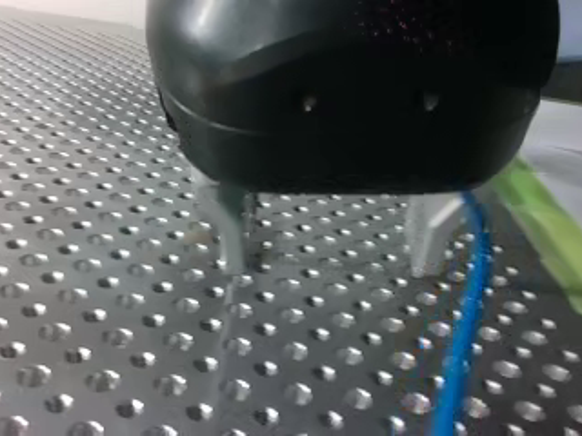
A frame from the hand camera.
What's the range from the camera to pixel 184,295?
210mm
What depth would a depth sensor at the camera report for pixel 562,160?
453mm
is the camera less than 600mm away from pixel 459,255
yes
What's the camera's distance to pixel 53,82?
408mm
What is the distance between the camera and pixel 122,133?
342mm
